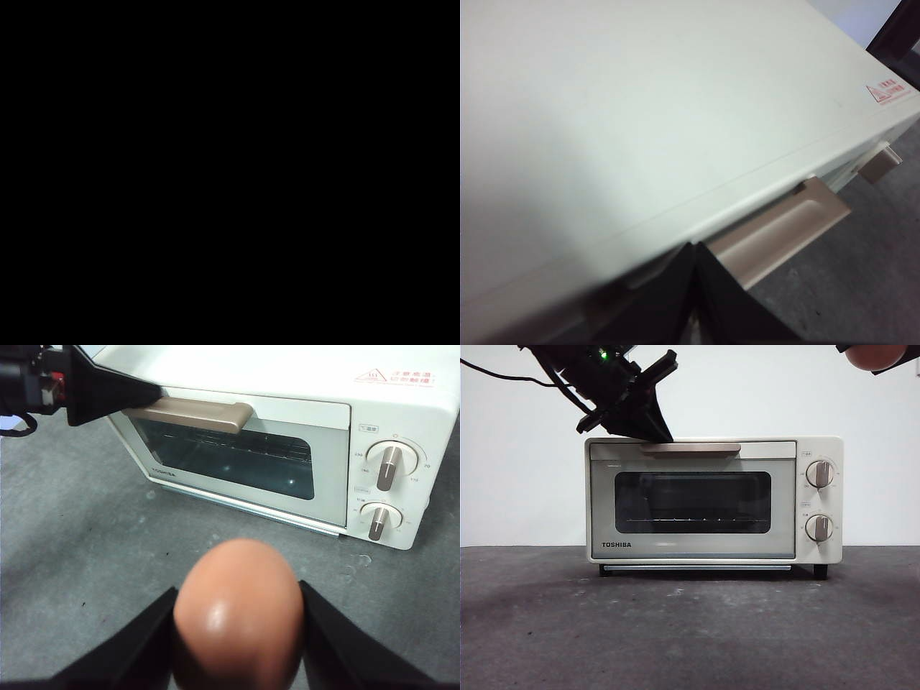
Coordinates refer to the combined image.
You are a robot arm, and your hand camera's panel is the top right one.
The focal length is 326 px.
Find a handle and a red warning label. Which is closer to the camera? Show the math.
Handle: pixel (784, 230), depth ≈ 14.8 cm
Red warning label: pixel (888, 90), depth ≈ 23.3 cm
Comparison: 14.8 < 23.3
Closer to the camera: handle
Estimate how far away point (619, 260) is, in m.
0.11
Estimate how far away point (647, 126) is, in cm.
14.8
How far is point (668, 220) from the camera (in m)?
0.12
